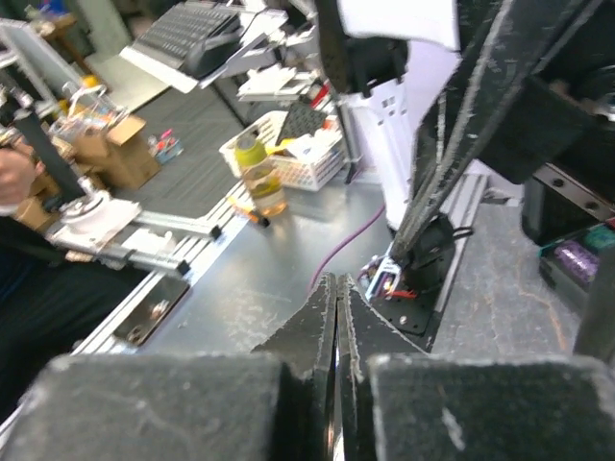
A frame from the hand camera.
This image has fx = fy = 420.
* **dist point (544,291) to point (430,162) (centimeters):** 52.6
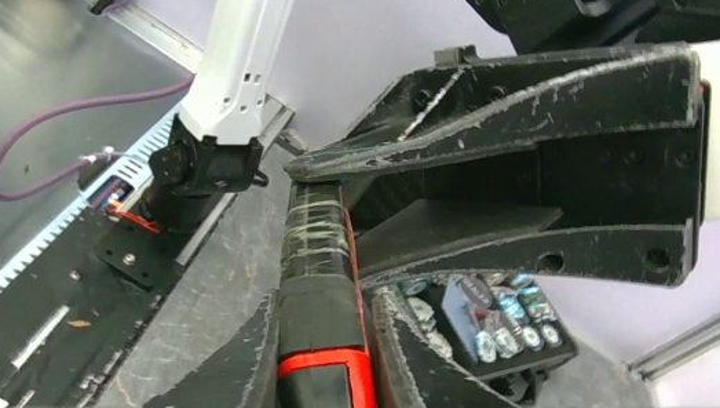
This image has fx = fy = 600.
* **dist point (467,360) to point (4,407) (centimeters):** 46.1
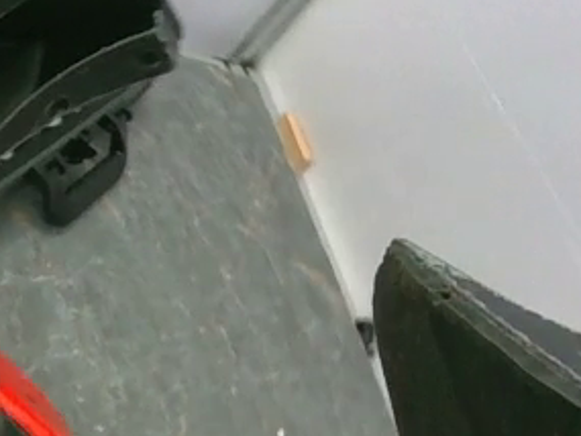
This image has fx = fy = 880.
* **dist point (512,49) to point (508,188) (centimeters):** 13.5
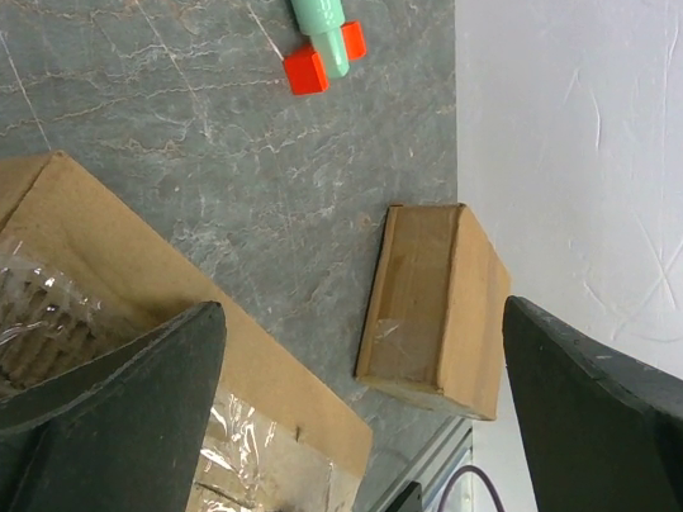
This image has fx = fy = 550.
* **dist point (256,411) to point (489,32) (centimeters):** 63.7
